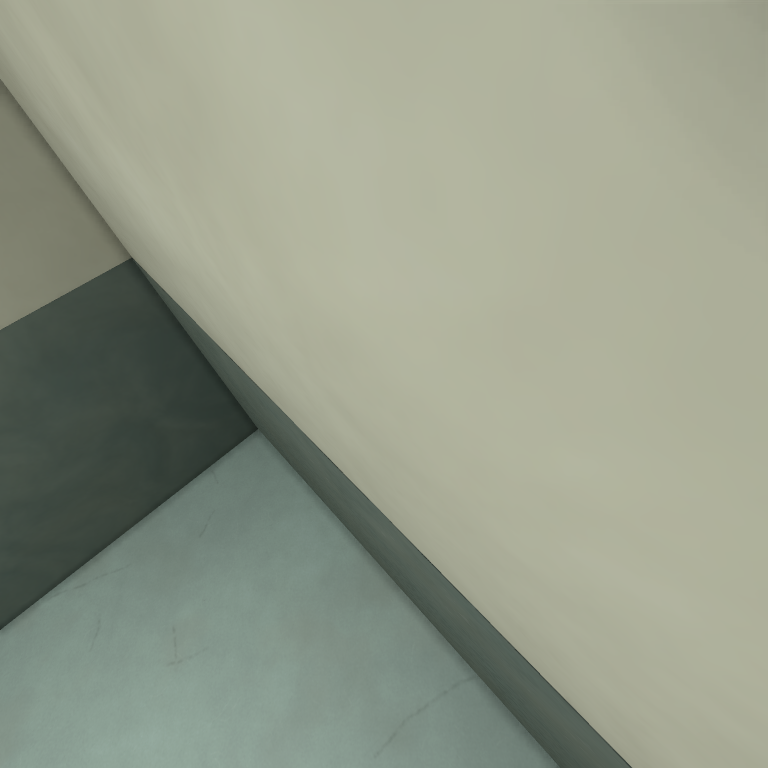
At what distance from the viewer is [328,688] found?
5.191ft

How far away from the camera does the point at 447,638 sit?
152.8 cm

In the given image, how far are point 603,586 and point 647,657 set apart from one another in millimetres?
70

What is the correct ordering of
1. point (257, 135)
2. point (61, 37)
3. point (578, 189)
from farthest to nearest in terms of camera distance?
point (61, 37) > point (257, 135) > point (578, 189)

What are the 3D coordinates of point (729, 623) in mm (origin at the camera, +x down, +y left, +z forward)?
(107, -154, 187)

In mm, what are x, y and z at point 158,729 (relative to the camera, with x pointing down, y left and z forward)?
(1304, 851, 1579)

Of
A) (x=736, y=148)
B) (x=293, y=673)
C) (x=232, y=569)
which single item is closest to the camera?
(x=736, y=148)

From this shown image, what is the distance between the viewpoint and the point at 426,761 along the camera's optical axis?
142.2 centimetres

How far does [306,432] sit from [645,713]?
0.670 metres

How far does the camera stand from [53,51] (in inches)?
17.95

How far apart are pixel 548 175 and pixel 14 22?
2.427 feet

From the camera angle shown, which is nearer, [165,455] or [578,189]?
[578,189]

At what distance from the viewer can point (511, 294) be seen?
0.524 ft

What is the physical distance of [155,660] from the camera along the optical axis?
172.0 cm

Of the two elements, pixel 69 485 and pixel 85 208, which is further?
pixel 69 485

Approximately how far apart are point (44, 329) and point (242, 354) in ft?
3.179

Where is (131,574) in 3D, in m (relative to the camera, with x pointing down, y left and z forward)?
(0.887, 1.175, 1.948)

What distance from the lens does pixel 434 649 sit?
1.610 metres

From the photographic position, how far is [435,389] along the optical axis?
265 mm

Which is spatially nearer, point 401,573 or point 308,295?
point 308,295

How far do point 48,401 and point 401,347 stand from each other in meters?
1.729

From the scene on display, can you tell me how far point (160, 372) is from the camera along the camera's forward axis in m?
1.738

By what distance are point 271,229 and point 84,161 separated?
793 mm
